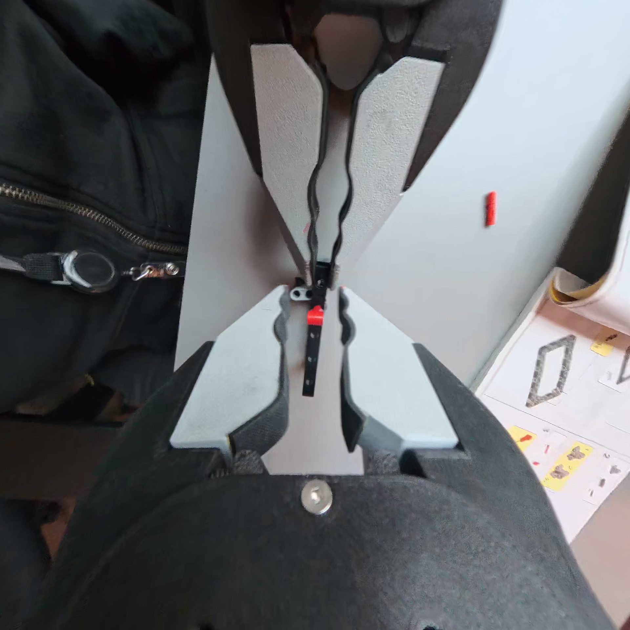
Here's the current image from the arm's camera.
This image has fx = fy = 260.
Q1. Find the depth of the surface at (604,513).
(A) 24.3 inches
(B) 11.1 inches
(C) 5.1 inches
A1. B

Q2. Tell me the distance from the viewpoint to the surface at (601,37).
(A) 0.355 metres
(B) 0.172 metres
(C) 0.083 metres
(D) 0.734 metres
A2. B

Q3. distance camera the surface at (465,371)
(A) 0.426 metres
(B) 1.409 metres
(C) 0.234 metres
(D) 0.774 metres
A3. C

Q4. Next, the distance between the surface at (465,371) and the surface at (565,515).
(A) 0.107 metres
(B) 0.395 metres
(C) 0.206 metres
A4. C

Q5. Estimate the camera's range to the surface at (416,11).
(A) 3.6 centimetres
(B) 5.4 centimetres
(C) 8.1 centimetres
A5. C

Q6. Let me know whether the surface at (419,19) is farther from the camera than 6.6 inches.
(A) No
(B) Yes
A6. A

